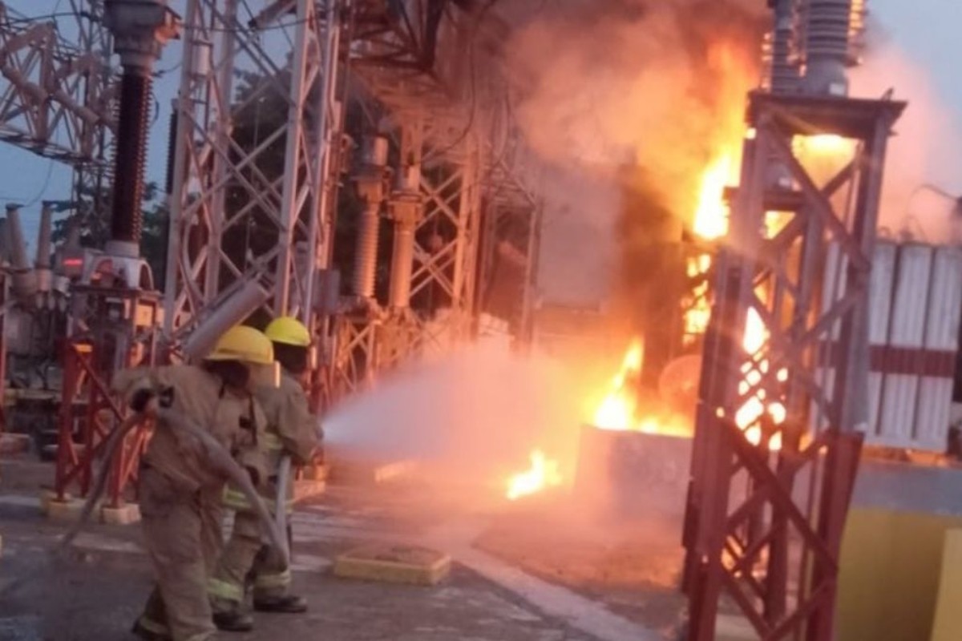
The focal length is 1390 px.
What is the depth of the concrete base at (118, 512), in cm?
1163.3
